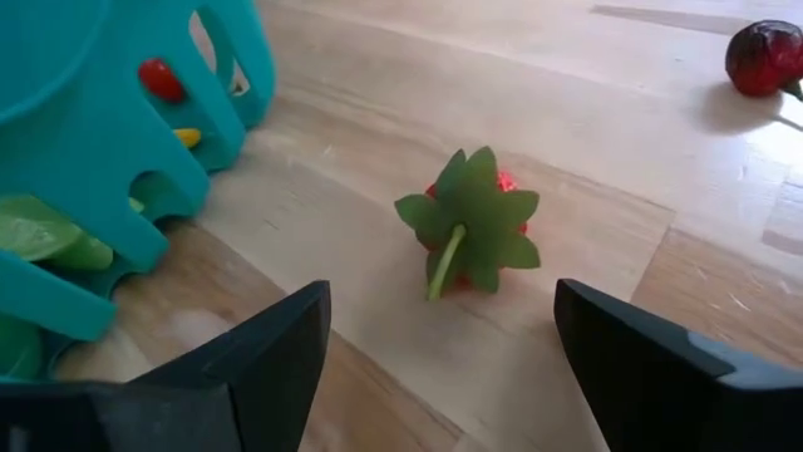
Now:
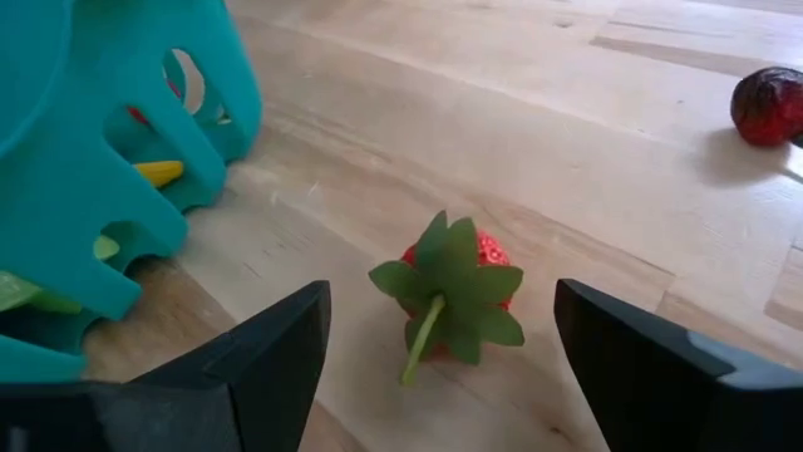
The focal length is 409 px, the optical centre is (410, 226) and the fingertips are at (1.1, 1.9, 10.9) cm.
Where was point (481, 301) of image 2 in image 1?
[500, 228]
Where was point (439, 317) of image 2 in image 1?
[460, 244]
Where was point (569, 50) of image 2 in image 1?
[570, 18]
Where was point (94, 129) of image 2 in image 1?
[129, 80]
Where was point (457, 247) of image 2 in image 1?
[476, 179]
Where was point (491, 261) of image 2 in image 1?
[507, 192]
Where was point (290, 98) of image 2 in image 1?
[300, 71]
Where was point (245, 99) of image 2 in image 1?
[260, 66]
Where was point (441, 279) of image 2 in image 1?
[461, 210]
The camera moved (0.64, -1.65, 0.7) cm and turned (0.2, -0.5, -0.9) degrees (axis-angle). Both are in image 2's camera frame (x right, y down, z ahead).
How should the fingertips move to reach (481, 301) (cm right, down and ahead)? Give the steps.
Match in image 1: (500, 228)
Lens distortion: small
Without the rotation = (500, 228) rotated by (-0.2, 0.5, 0.9) degrees = (504, 231)
Disparity in y = 231 - 301 = -70 px
Pixels from centre = 231 - 226 = 5 px
Depth = (focal length * move down - pixels from centre * move ahead) / disparity = (409 * (-1.65) - 5 * 0.7) / (-70) = (-674.85 - 3.5) / (-70) = -678.35 / (-70) = 9.7 cm
Right of the camera = (x - centre x) * depth / focal length = (481 - 410) * 9.7 / 409 = 1.7 cm
Down from the camera = (y - centre y) * depth / focal length = (301 - 226) * 9.7 / 409 = 1.8 cm
From the fingertips = (right, down, depth) - fingertips = (1.7, 1.8, 9.7) - (1.1, 1.9, 10.9) = (0.6, -0.1, -1.2) cm
Would the fingertips close on that exact spot? yes
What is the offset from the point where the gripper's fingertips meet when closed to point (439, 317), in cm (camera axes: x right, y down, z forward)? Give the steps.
Match in image 1: (460, 244)
Lens distortion: small
Without the rotation = (460, 244) rotated by (-0.2, 0.5, 0.9) degrees = (463, 246)
Disparity in y = 246 - 317 = -71 px
Pixels from centre = 246 - 226 = 20 px
Depth = (focal length * move down - pixels from centre * move ahead) / disparity = (409 * (-1.65) - 20 * 0.7) / (-71) = (-674.85 - 14) / (-71) = -688.85 / (-71) = 9.7 cm
Right of the camera = (x - centre x) * depth / focal length = (439 - 410) * 9.7 / 409 = 0.7 cm
Down from the camera = (y - centre y) * depth / focal length = (317 - 226) * 9.7 / 409 = 2.2 cm
From the fingertips = (right, down, depth) - fingertips = (0.7, 2.2, 9.7) - (1.1, 1.9, 10.9) = (-0.4, 0.3, -1.2) cm
Would the fingertips close on that exact spot? yes
